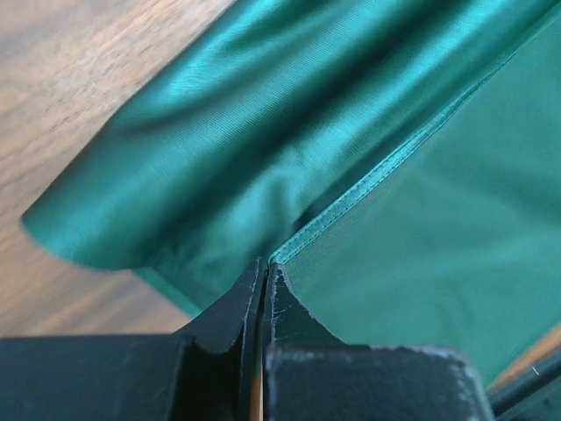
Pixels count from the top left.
The real-world distance between the point at (456, 123) and the point at (117, 351) is approximately 0.197 m.
The distance between the lens and the point at (57, 206) is 0.149 m.
The camera is separated from the point at (117, 351) by 0.032 m.
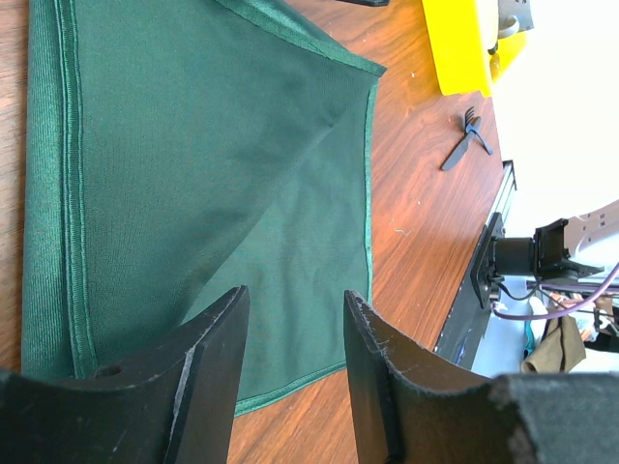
The real-world distance between the point at (94, 301) and the point at (162, 409) is approximately 0.104 m.
The distance between the lens and the point at (464, 122) is 0.562 m.
The camera is separated from the point at (90, 241) by 0.148 m.
